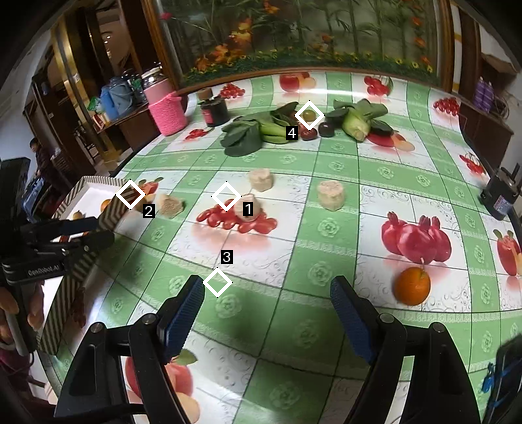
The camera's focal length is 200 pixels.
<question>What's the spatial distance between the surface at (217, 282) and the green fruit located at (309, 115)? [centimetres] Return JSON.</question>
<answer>{"value_cm": 32.3}</answer>
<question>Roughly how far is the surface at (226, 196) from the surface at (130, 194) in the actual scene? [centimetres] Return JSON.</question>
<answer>{"value_cm": 17.8}</answer>
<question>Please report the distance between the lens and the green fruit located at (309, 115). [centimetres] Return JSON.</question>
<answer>{"value_cm": 32.8}</answer>
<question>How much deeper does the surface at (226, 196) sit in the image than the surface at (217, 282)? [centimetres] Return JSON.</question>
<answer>{"value_cm": 6.8}</answer>
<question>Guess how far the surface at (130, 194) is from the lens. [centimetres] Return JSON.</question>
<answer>{"value_cm": 27.4}</answer>
